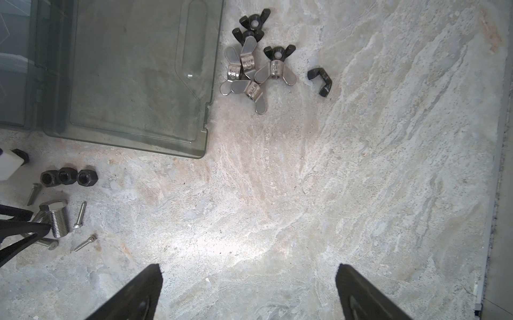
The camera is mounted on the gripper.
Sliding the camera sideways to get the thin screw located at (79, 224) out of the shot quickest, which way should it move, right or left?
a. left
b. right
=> b
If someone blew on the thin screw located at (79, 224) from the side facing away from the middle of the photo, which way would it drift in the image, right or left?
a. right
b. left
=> a
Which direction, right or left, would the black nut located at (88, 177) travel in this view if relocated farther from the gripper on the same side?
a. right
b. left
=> b
